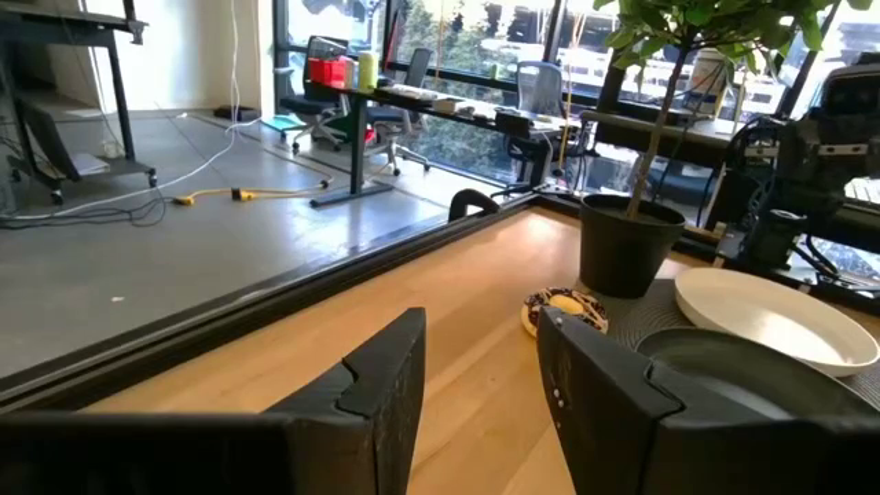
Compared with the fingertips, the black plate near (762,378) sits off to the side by 28 centimeters to the right.
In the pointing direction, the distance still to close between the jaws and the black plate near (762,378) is 24 centimeters.
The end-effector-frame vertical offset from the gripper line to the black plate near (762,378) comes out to 19 centimeters down.
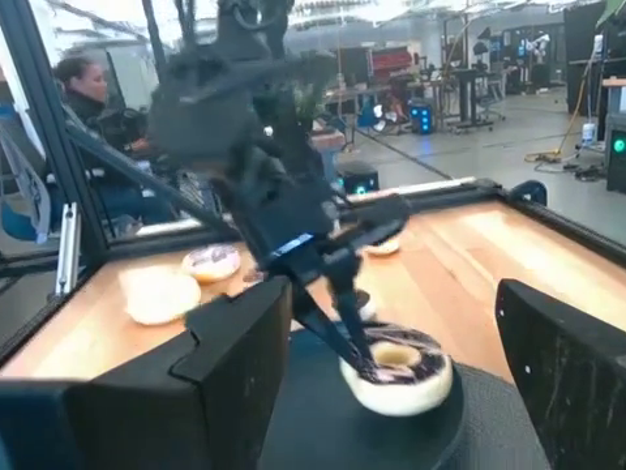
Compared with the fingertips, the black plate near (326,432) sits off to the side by 3 centimeters to the left.
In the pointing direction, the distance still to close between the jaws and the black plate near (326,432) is 15 centimeters.
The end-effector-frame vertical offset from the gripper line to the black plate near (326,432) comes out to 19 centimeters down.
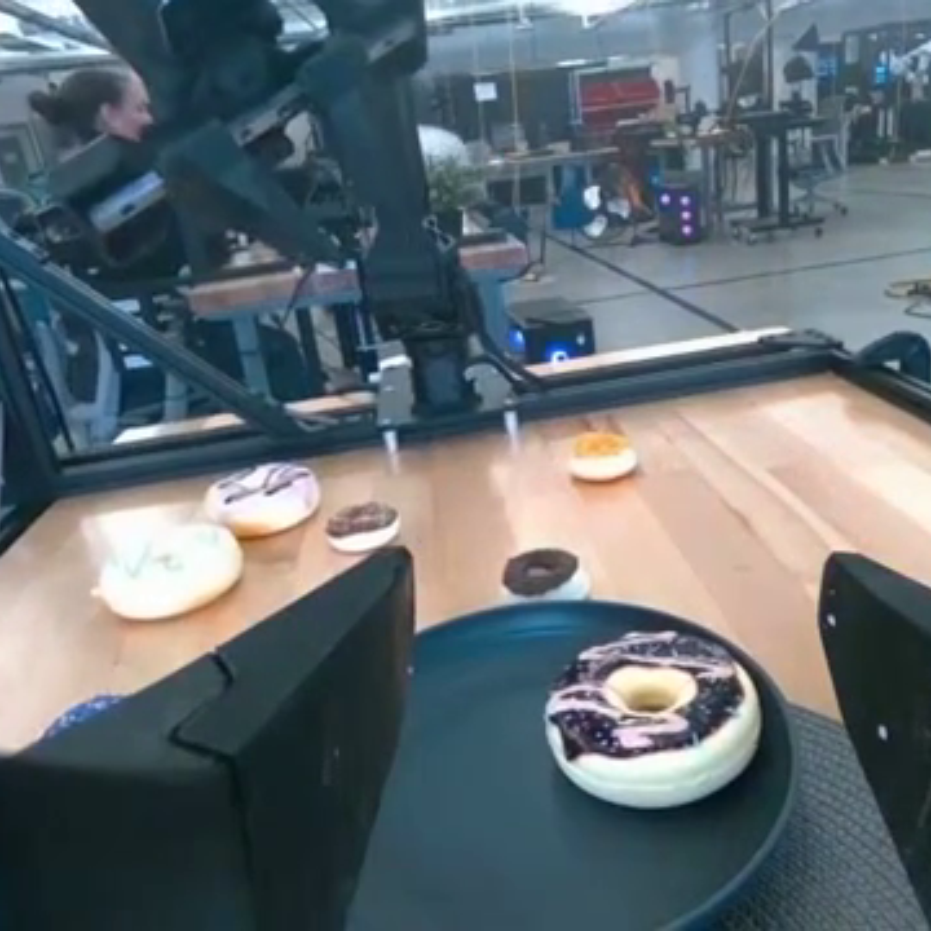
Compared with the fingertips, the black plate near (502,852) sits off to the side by 3 centimeters to the left.
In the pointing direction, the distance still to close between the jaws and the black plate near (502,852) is 14 centimeters.
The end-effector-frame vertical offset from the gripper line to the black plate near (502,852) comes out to 18 centimeters down.
